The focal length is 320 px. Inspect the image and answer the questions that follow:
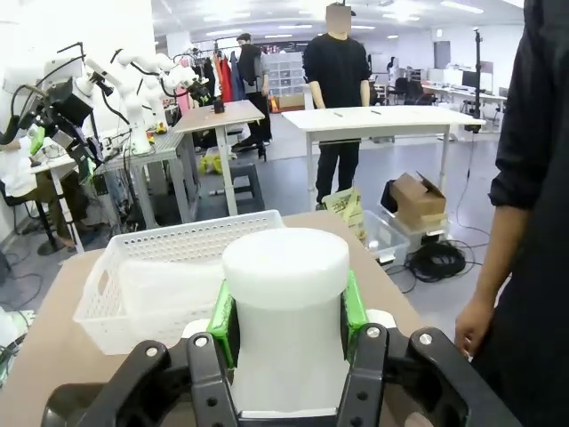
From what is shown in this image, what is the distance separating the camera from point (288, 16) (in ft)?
17.719

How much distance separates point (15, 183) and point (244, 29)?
5499 mm

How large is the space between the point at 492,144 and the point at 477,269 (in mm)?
3569

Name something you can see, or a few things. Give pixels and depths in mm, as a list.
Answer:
- gripped flask (284, 302): 117 mm

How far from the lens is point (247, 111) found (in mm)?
2215

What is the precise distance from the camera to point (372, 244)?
1998mm

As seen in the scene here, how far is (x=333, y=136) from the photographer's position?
5.152ft

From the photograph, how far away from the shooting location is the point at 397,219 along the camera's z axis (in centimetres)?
211.0

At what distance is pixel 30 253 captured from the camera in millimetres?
2287

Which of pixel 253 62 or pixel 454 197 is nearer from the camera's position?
pixel 454 197

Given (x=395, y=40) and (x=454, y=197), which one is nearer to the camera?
(x=454, y=197)

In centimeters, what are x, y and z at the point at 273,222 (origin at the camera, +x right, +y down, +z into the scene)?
(-2.0, 0.2, 52.9)

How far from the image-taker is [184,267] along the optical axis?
41.0cm

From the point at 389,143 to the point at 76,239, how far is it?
4.007m

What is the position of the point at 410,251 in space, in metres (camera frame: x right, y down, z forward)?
(0.797, 0.191, 1.944)

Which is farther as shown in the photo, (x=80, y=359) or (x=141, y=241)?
(x=141, y=241)

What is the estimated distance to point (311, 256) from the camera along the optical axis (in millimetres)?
124

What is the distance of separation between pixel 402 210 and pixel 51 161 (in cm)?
243.1
